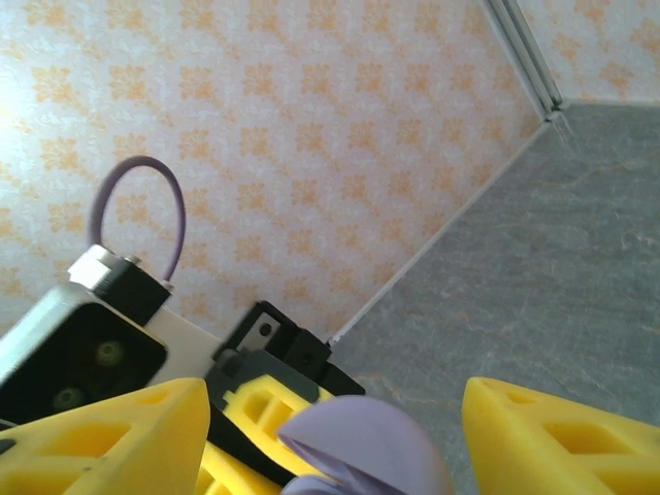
Operator: quick check: the lilac lid near (365, 444) or the spot at pixel (606, 35) closer to cam?
Robot: the lilac lid near (365, 444)
Operator: Which lies at the greater depth: the spot at pixel (485, 94) or the spot at pixel (621, 332)?
Robot: the spot at pixel (485, 94)
Operator: how far away is the spot at pixel (341, 443) from the camera in this shot
Use inches.
Robot: about 3.3 in
Operator: Let me know the depth of the spot at pixel (28, 296). Use inches.
Robot: about 24.9 in
Operator: Estimate the distance between the camera and the spot at pixel (602, 475). Use inches.
Robot: about 2.2 in
Operator: Along the viewing direction, how far away is the spot at pixel (54, 320), in inches?
Robot: about 4.9 in
Operator: If you stretched a string from the lilac lid near (365, 444) straight to the spot at pixel (602, 475), how long would it be, in inches?
Robot: about 1.6 in
Operator: Measure how far the spot at pixel (621, 332) and the spot at pixel (606, 35) are from each other. Use inches.
Robot: about 18.3 in
